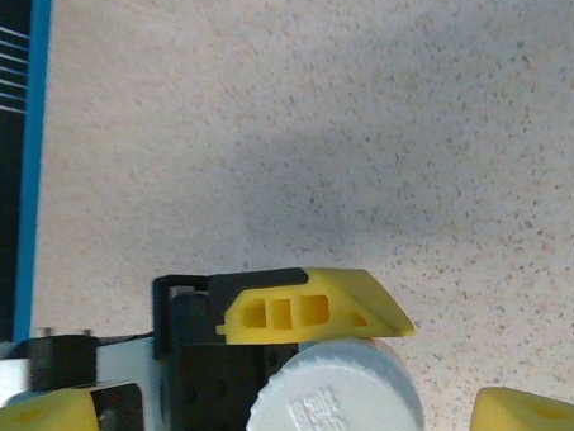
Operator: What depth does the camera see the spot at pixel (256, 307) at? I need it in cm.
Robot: It's 18.0 cm away.
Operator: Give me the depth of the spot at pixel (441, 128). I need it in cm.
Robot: Depth: 32.3 cm.
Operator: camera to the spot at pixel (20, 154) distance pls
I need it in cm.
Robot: The camera is 72.6 cm from the spot at pixel (20, 154).
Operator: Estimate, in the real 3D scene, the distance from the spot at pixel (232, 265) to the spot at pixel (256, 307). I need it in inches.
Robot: The distance is about 10.0 in.
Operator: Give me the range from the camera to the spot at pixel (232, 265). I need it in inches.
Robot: It's roughly 17.0 in from the lens.
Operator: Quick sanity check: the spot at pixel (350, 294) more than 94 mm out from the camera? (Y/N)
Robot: Y.
